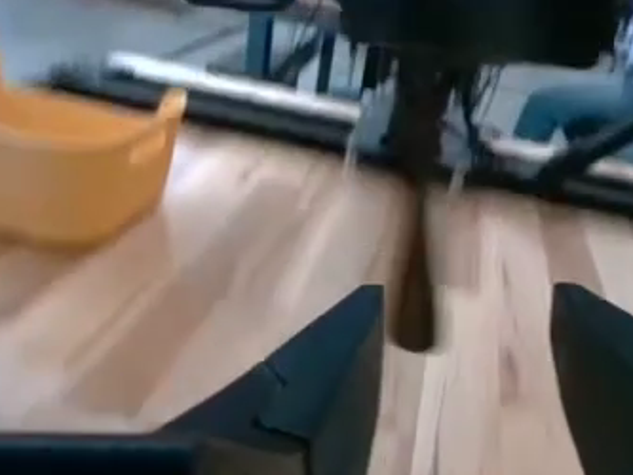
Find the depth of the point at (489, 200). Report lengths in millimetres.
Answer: The range from the camera to the point at (489, 200) is 574 mm.
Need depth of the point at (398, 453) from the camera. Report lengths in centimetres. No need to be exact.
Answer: The estimated depth of the point at (398, 453) from the camera is 30 cm.
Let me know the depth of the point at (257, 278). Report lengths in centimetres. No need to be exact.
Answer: The distance from the camera to the point at (257, 278) is 41 cm.
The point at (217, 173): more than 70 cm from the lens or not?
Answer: nope
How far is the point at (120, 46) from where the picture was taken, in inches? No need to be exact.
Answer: The point at (120, 46) lies at roughly 147 in from the camera.
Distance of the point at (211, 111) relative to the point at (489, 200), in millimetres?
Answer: The point at (211, 111) lies at a distance from the point at (489, 200) of about 294 mm.
